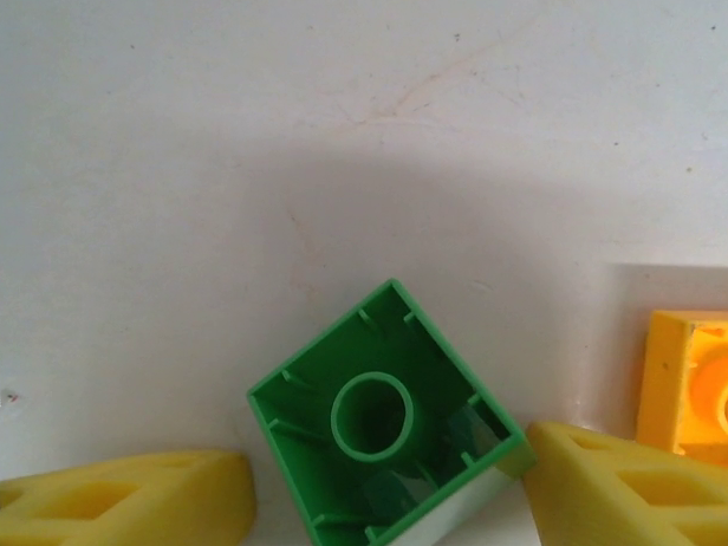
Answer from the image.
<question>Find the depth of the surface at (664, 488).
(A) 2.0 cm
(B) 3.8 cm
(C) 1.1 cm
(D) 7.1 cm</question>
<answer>(D) 7.1 cm</answer>
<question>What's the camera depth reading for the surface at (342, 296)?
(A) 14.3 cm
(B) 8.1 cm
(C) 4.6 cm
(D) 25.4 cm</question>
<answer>(B) 8.1 cm</answer>
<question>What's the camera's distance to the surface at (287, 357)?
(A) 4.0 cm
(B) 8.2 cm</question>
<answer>(B) 8.2 cm</answer>
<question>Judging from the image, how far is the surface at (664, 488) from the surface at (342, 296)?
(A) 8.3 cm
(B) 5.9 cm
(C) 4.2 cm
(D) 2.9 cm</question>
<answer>(B) 5.9 cm</answer>
